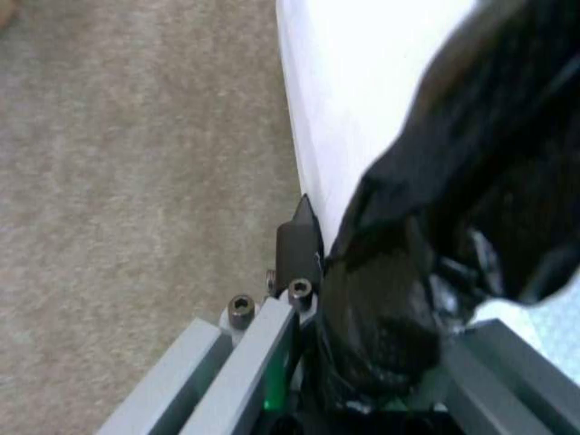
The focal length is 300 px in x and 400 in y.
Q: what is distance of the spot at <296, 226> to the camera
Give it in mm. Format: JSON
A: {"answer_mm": 126}
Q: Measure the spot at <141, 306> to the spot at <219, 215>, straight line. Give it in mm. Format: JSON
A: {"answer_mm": 87}
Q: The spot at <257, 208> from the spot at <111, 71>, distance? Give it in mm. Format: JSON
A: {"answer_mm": 148}
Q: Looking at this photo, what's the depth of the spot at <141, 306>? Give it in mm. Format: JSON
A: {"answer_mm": 248}
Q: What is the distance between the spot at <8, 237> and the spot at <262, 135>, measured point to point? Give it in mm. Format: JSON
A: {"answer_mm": 205}
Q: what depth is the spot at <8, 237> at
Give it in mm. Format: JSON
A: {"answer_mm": 207}
